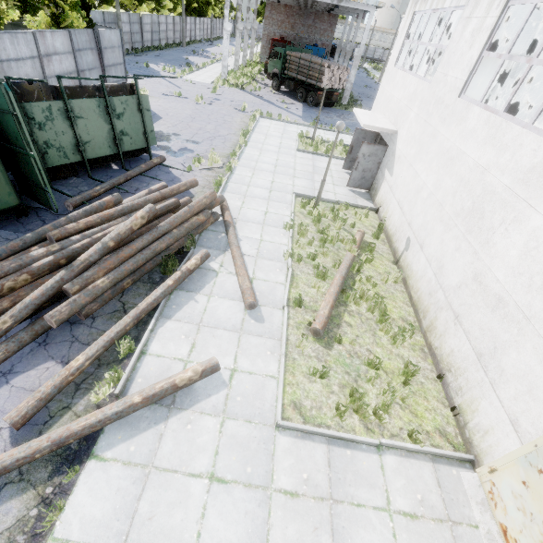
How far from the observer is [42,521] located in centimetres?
409

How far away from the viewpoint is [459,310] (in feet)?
22.6

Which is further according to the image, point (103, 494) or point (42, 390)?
point (42, 390)

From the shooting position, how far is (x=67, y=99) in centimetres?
998

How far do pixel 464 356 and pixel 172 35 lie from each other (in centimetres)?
5962

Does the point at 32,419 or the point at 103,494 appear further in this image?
the point at 32,419

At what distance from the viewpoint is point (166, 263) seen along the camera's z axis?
7808 mm

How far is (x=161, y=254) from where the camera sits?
326 inches

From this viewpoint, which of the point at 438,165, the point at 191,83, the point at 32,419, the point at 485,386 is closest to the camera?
the point at 32,419

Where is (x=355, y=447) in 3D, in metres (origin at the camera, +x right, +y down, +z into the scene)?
(1.57, 3.30, 5.63)

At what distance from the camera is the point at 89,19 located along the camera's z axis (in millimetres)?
18559

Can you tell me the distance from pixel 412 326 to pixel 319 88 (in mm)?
26467

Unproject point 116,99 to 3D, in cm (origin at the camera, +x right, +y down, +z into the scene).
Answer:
(-603, -670, 1124)

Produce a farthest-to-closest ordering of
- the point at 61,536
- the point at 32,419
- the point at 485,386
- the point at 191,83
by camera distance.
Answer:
1. the point at 191,83
2. the point at 485,386
3. the point at 32,419
4. the point at 61,536

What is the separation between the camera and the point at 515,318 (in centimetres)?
544

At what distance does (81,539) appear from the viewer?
403 centimetres

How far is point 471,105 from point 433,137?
1648 millimetres

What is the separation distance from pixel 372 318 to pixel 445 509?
4162mm

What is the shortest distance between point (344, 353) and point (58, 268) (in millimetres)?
7046

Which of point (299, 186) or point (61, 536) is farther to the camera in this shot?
point (299, 186)

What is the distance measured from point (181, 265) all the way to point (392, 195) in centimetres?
870

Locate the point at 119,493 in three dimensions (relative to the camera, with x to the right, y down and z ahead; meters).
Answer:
(-2.33, 3.39, 4.47)

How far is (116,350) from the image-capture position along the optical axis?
20.3ft
